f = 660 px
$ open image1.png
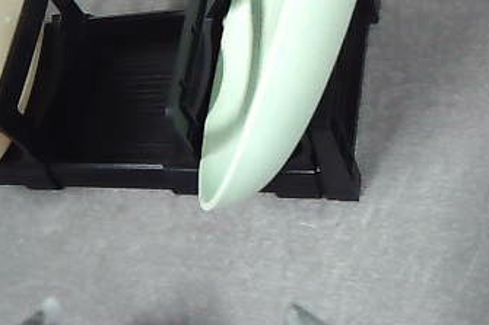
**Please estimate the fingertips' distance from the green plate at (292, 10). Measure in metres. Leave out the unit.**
0.11

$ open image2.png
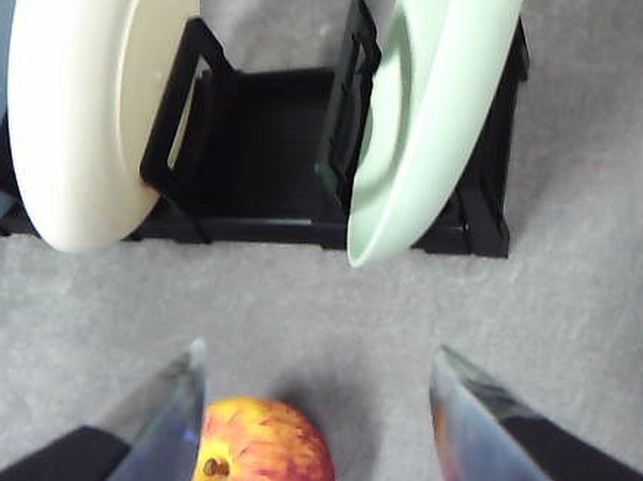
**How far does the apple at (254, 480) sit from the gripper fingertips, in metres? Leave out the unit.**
0.15

